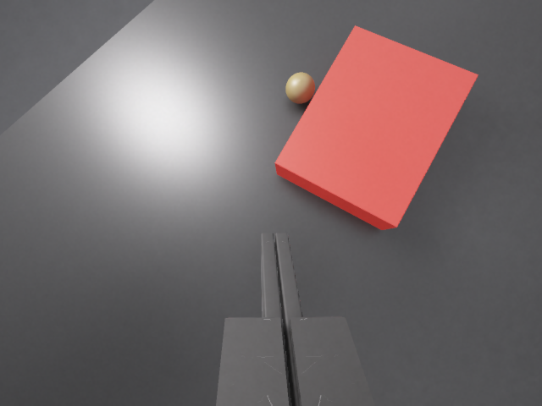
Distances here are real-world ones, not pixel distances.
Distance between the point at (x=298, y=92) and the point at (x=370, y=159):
130 mm
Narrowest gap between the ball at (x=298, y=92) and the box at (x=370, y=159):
9 mm
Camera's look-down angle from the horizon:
80 deg
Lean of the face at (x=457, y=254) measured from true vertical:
90 deg
